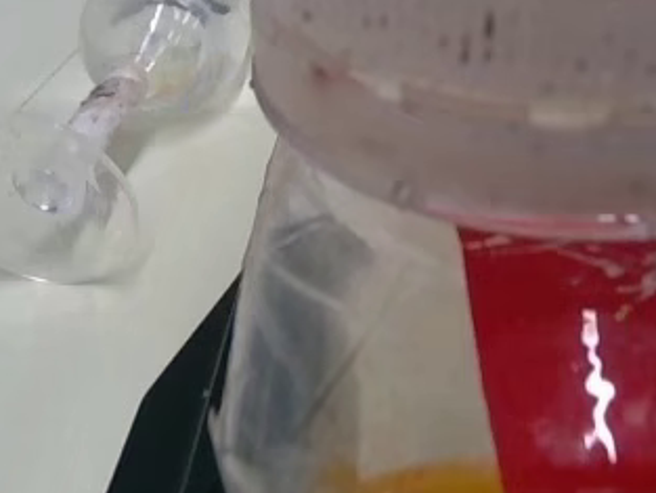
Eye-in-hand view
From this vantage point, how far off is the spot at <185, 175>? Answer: Approx. 33.8 centimetres
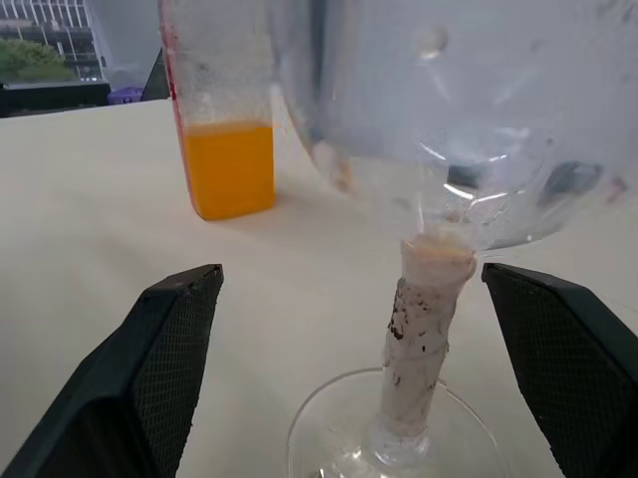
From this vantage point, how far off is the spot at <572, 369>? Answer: Approx. 6.7 centimetres
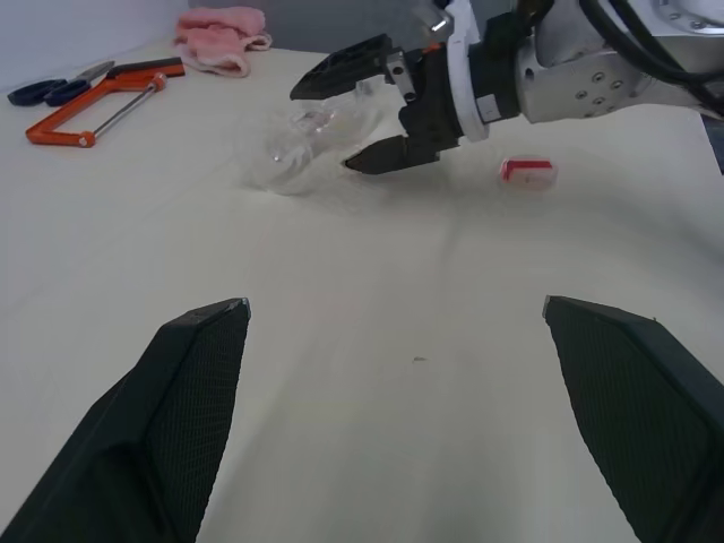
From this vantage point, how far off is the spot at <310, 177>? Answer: Approx. 35.6 centimetres
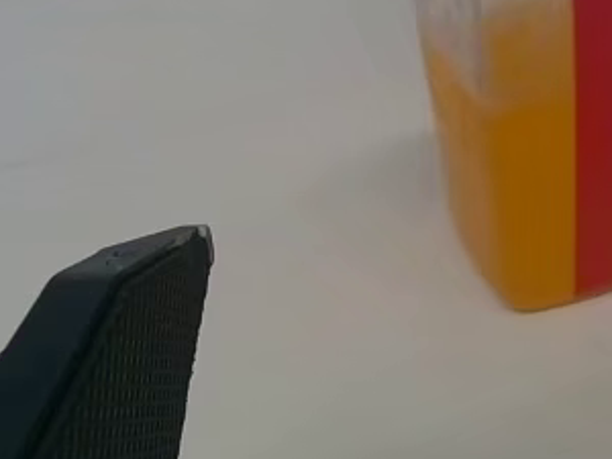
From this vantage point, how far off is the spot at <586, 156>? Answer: Approx. 16.5 centimetres
